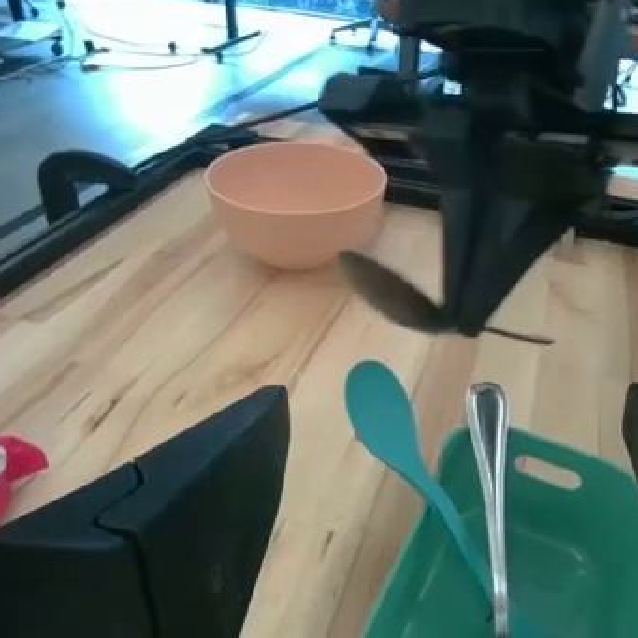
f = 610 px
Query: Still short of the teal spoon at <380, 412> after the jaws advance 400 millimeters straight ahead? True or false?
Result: false
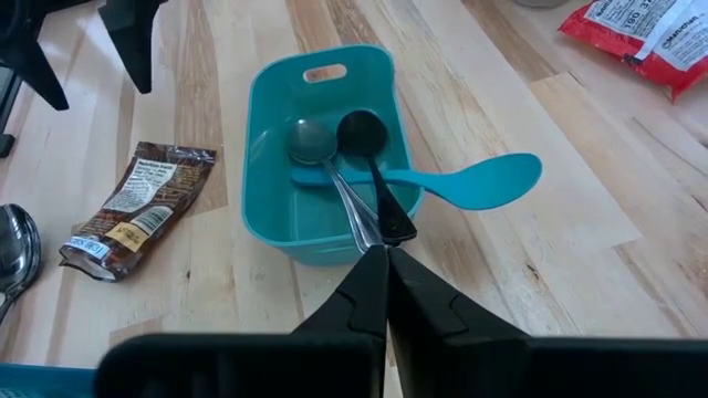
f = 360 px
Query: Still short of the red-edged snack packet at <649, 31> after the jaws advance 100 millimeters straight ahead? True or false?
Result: true
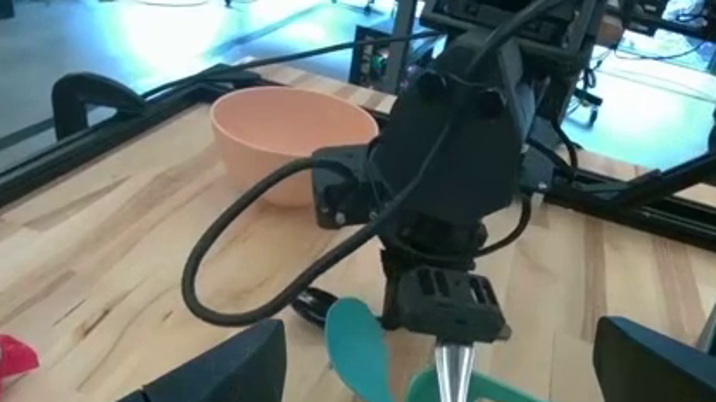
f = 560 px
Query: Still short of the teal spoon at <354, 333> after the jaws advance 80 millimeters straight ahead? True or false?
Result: true
